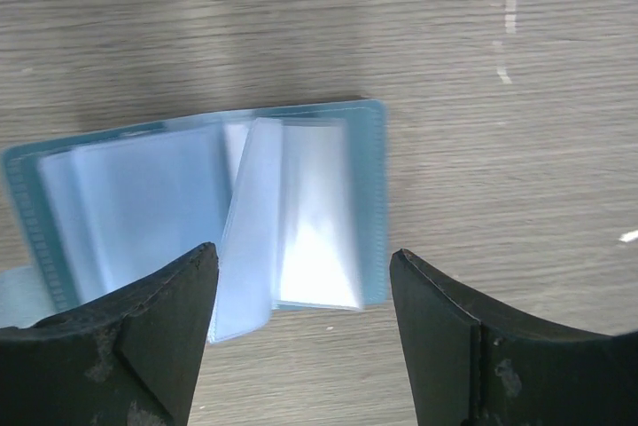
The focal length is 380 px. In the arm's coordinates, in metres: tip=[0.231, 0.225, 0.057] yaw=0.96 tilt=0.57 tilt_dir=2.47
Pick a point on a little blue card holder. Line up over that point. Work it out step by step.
Little blue card holder: at (260, 181)
Going straight down, the gripper lands at: (302, 223)
Error right in the image ~ -0.019 m
Error up in the image ~ 0.022 m
Image right, in the arm's axes = (cos(yaw), sin(yaw)) = (cos(0.96), sin(0.96)) = (0.574, 0.819)
Image up, in the arm's axes = (-sin(yaw), cos(yaw)) = (-0.819, 0.574)
Move = error right * image right + error up * image up = -0.019 * (0.574, 0.819) + 0.022 * (-0.819, 0.574) = (-0.029, -0.003) m
Target = tip + move = (0.231, 0.225) + (-0.029, -0.003) = (0.202, 0.222) m
Length of the move = sqrt((-0.029)**2 + (-0.003)**2) = 0.029 m
Lined up before the move (within 0.02 m)? 0.029 >= 0.02, so no
